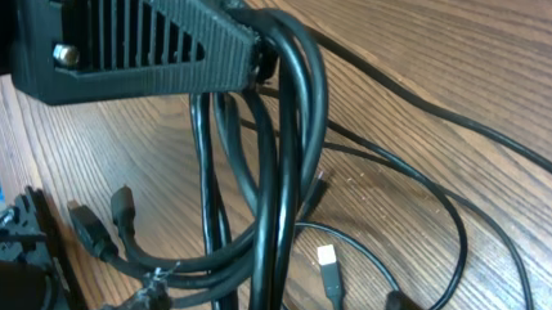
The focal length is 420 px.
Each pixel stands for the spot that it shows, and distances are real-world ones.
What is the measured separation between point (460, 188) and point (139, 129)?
346mm

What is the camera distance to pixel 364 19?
39.2 centimetres

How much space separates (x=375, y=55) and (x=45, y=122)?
459mm

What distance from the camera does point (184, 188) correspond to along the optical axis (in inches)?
16.42

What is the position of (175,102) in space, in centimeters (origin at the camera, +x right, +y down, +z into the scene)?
(-11.2, -5.9, 46.9)

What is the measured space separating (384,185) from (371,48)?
131 mm

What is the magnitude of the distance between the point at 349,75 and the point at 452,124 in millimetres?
103

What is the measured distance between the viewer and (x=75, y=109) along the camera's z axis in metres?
0.556

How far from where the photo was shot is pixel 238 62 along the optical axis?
0.119 metres

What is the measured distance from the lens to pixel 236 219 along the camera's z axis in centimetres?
37.5

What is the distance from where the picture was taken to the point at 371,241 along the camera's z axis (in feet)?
1.028

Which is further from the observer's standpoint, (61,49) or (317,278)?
(317,278)

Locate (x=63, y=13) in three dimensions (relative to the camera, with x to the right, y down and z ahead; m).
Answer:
(-0.064, -0.043, 0.126)

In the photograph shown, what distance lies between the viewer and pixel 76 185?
49.7 cm

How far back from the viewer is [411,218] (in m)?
0.306

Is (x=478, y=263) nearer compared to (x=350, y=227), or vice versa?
(x=478, y=263)

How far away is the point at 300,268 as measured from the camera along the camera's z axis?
1.086 ft

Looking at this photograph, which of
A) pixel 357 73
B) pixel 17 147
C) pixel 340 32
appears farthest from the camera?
pixel 17 147

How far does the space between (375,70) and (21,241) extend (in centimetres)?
40.7

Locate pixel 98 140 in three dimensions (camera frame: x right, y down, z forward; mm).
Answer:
(-216, -17, 508)

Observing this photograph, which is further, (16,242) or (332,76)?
(16,242)

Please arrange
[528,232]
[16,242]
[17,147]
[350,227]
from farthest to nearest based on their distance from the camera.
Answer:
[17,147], [16,242], [350,227], [528,232]
